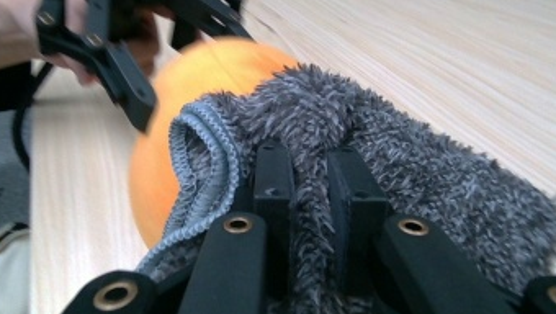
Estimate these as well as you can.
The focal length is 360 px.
1. Compared to the point at (154, 192), how much farther from the lens is the point at (527, 95) in inches? No need to be exact. Tell me briefly.
The range offset of the point at (527, 95) beyond the point at (154, 192) is 7 inches.
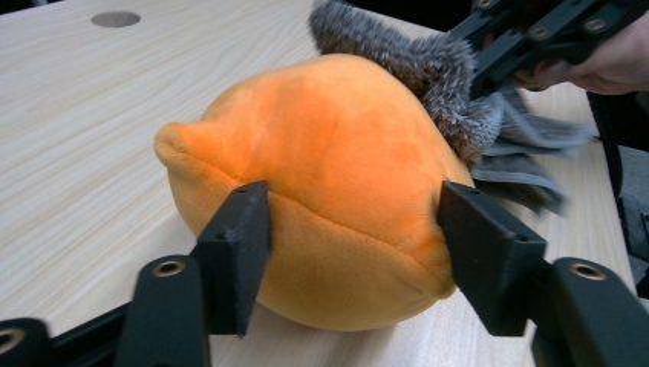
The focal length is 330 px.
2. Compared to the point at (302, 198), how much farther from the lens is the point at (573, 199) in inches? No need to be exact. Tell me briefly.
The range offset of the point at (573, 199) beyond the point at (302, 198) is 6 inches.
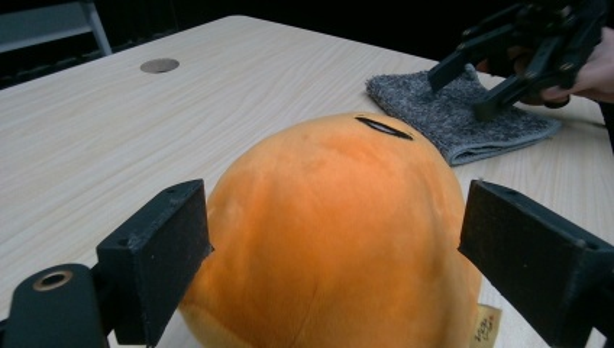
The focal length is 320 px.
3. Compared to the point at (173, 77), how much farther from the lens is the point at (70, 34) in inches? No need to be exact. Tell me briefly.
The range offset of the point at (70, 34) beyond the point at (173, 77) is 50 inches.
